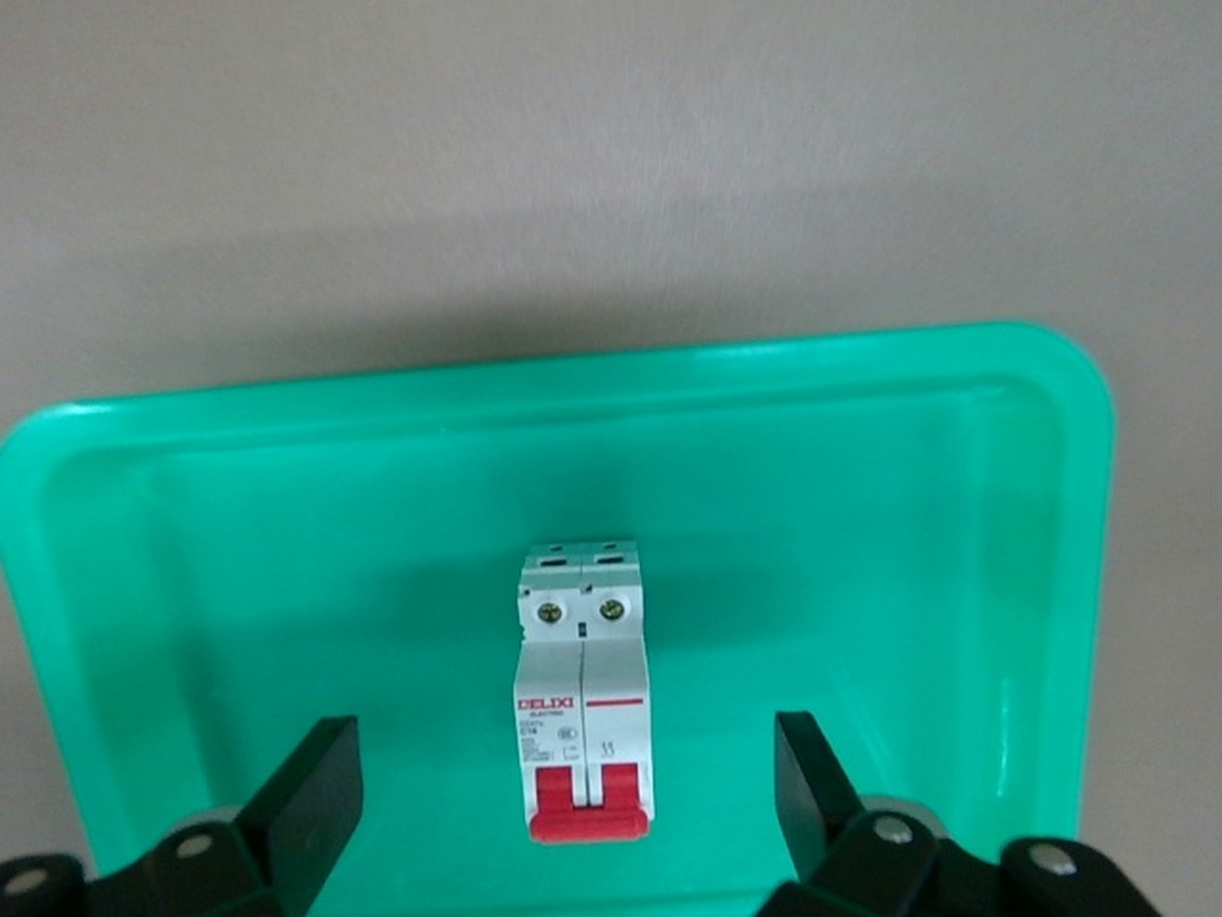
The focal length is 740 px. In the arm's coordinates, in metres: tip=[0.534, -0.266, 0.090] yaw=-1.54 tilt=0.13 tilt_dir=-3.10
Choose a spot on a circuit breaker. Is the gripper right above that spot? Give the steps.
Circuit breaker: pixel (583, 690)
Going straight down, the gripper lands at: (573, 650)
Error right in the image ≈ 0.003 m
Error up in the image ≈ -0.005 m
Image right, in the arm's axes = (cos(yaw), sin(yaw)) = (cos(-1.54), sin(-1.54)) = (0.031, -1.000)
Image up, in the arm's axes = (-sin(yaw), cos(yaw)) = (1.000, 0.031)
Move = error right * image right + error up * image up = 0.003 * (0.031, -1.000) + (-0.005) * (1.000, 0.031) = (-0.005, -0.003) m
Target = tip + move = (0.534, -0.266) + (-0.005, -0.003) = (0.529, -0.269) m
Length of the move = sqrt((-0.005)^2 + (-0.003)^2) = 0.006 m
Lined up (within 0.02 m)? 0.006 < 0.02, so yes
